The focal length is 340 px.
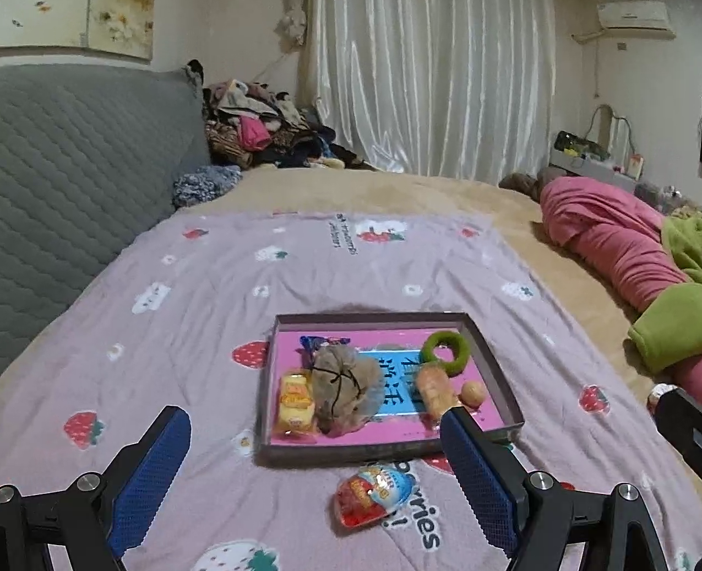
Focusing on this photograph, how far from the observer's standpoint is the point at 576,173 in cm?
233.1

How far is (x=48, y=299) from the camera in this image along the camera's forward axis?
0.490 metres

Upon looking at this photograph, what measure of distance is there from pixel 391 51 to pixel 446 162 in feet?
3.318

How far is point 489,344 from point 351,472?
11.94 inches

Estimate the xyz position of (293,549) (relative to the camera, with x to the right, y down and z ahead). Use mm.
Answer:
(-45, 232, 231)

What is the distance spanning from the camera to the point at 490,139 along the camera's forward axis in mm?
2588

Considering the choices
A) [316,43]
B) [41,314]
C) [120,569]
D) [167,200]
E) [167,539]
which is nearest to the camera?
[120,569]

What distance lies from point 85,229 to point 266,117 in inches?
54.56

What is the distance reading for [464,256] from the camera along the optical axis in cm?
76.4

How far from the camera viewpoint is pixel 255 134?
1593mm

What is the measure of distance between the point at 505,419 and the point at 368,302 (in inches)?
11.61

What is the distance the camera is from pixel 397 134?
2435mm

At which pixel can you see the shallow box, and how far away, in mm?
(379, 454), 330 mm

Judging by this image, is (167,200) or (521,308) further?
(167,200)

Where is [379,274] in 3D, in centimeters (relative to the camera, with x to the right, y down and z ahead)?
(5.6, -2.1, 66.2)

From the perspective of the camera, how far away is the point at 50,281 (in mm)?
504

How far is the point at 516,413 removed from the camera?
1.203 feet

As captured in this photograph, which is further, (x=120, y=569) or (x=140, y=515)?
(x=140, y=515)

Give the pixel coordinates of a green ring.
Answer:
[445,353]
